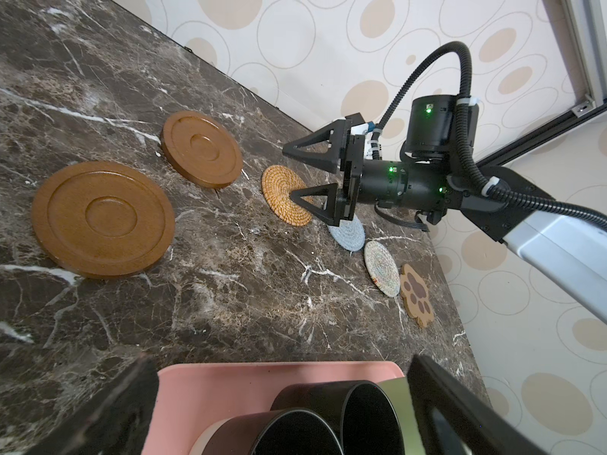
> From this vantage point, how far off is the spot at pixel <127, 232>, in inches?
Roughly 9.0 inches.
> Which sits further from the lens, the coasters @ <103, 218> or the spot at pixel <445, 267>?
The spot at pixel <445, 267>.
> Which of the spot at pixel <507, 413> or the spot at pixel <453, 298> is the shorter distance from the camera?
The spot at pixel <507, 413>.
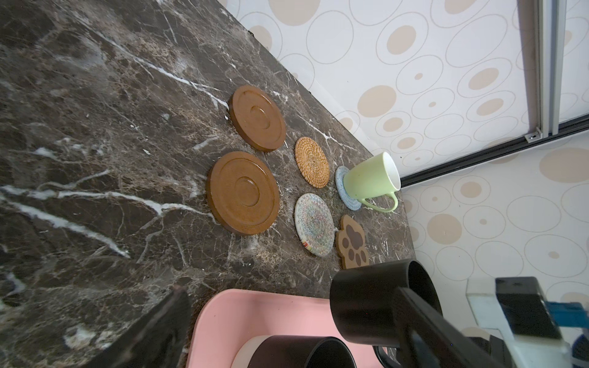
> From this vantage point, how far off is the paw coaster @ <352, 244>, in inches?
Roughly 17.1 inches.
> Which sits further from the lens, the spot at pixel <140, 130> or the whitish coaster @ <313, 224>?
The whitish coaster @ <313, 224>.
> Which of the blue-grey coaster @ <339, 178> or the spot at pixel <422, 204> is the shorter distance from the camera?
The blue-grey coaster @ <339, 178>.
